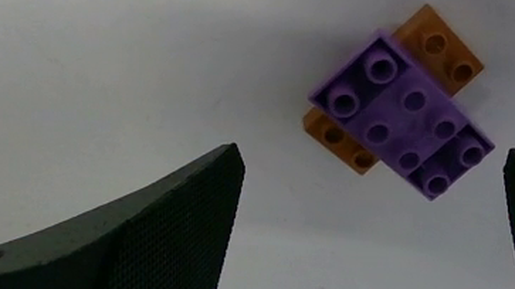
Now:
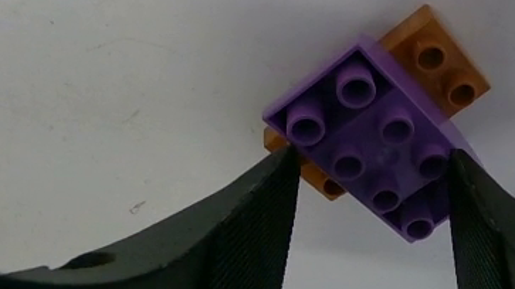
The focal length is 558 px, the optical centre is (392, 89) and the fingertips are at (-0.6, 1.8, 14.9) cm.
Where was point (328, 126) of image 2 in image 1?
[361, 101]
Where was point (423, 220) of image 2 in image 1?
[440, 177]
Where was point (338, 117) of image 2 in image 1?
[367, 93]
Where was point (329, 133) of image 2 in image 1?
[362, 107]
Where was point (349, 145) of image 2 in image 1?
[378, 115]
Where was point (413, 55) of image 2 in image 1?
[421, 42]
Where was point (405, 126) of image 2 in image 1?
[420, 97]
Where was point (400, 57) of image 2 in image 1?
[411, 44]
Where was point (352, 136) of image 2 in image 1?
[380, 108]
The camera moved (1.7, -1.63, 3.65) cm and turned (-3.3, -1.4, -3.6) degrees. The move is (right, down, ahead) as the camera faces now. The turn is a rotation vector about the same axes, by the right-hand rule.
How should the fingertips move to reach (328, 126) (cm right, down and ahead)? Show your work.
Match in image 1: (361, 101)
Lens distortion: small
With the camera's turn undone = (361, 101) rotated by (3.3, 1.4, 3.6) degrees = (375, 67)
Shift in y = 67 - 126 = -59 px
Pixels from centre = 67 - 89 = -22 px
Depth = (focal length × move down - pixels from centre × move ahead) / shift = (558 × (-1.63) - (-22) × 3.65) / (-59) = (-909.54 - (-80.3)) / (-59) = -829.24 / (-59) = 14.1 cm
Right of the camera = (x - centre x) × depth / focal length = (328 - 392) × 14.1 / 558 = -1.6 cm
Down from the camera = (y - centre y) × depth / focal length = (126 - 89) × 14.1 / 558 = 0.9 cm
From the fingertips = (right, down, depth) - fingertips = (-1.6, 0.9, 14.1) - (-0.6, 1.8, 14.9) = (-1.0, -0.9, -0.8) cm
Would closing now pinch that exact spot? maybe
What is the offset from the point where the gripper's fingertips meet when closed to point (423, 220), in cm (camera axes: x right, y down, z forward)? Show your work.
Match in image 1: (440, 177)
Lens distortion: small
With the camera's turn undone = (440, 177) rotated by (3.3, 1.4, 3.6) degrees = (449, 148)
Shift in y = 148 - 220 = -72 px
Pixels from centre = 148 - 89 = 59 px
Depth = (focal length × move down - pixels from centre × move ahead) / shift = (558 × (-1.63) - 59 × 3.65) / (-72) = (-909.54 - 215.35) / (-72) = -1124.89 / (-72) = 15.6 cm
Right of the camera = (x - centre x) × depth / focal length = (423 - 392) × 15.6 / 558 = 0.9 cm
Down from the camera = (y - centre y) × depth / focal length = (220 - 89) × 15.6 / 558 = 3.7 cm
From the fingertips = (right, down, depth) - fingertips = (0.9, 3.7, 15.6) - (-0.6, 1.8, 14.9) = (1.5, 1.9, 0.7) cm
Would closing now pinch that exact spot? maybe
